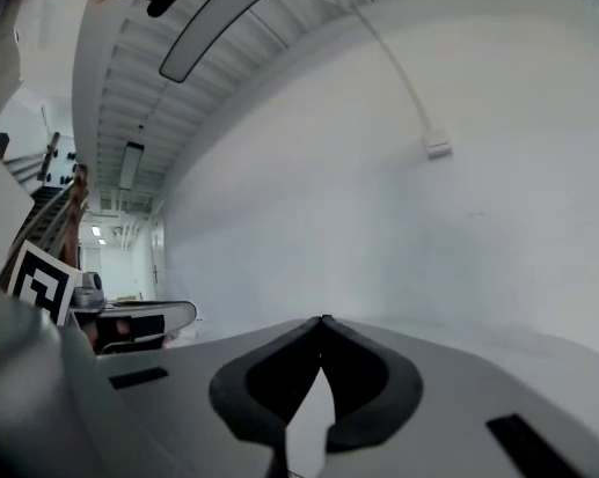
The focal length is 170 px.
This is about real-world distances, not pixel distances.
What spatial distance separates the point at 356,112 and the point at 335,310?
82.4 centimetres

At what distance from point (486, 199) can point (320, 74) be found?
3.116 feet

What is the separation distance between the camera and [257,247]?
92.3cm

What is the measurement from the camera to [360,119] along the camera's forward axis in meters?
0.592

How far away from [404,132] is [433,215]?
12.70 inches

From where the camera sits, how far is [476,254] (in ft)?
1.234

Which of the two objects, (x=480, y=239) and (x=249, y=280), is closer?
(x=480, y=239)

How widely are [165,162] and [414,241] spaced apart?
265.1cm

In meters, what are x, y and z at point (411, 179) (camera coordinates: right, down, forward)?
(0.375, -0.199, 0.496)

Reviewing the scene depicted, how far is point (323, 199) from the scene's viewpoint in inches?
27.44

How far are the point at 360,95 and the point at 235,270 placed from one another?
112.0 centimetres

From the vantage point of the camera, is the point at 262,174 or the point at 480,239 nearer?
the point at 480,239

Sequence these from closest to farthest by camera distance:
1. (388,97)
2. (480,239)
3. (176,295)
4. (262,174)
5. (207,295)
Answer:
1. (480,239)
2. (388,97)
3. (262,174)
4. (207,295)
5. (176,295)

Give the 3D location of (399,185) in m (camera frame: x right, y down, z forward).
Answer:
(0.338, -0.183, 0.522)

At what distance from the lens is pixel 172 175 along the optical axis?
190.9cm

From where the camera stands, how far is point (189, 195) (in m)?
1.494

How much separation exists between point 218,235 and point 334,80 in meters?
1.140

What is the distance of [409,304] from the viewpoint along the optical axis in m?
0.501

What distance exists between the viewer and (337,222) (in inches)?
26.06

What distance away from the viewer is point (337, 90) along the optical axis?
0.645 metres

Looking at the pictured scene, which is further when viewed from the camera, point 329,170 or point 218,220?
point 218,220

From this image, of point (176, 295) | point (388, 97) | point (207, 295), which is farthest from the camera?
point (176, 295)

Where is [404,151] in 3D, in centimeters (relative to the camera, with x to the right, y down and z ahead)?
(36.4, -31.1, 50.2)
